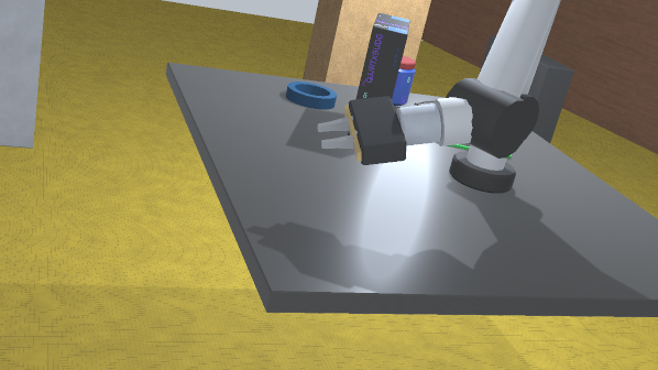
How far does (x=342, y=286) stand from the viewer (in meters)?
0.990

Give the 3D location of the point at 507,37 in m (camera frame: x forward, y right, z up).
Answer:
(1.209, 0.268, 0.220)

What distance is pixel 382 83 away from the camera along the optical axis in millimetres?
1478

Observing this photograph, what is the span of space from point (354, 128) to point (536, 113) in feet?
1.371

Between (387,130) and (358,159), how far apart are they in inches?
2.34

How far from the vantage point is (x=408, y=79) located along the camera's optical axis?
1.797m

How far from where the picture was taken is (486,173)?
140.3 cm

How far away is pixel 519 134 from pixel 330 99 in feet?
1.927

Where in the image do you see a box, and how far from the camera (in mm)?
[383, 57], 1461 mm

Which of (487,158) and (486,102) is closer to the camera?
(486,102)

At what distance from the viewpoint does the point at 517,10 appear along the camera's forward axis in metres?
1.241

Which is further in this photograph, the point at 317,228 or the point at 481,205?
the point at 481,205

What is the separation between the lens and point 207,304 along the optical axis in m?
2.284

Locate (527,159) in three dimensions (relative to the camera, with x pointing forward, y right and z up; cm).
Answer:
(165.5, 40.8, 5.3)

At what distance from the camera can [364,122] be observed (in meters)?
1.140

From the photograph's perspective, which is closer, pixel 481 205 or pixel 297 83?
pixel 481 205

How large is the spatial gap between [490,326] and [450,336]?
0.577ft

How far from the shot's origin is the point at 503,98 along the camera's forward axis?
1124mm
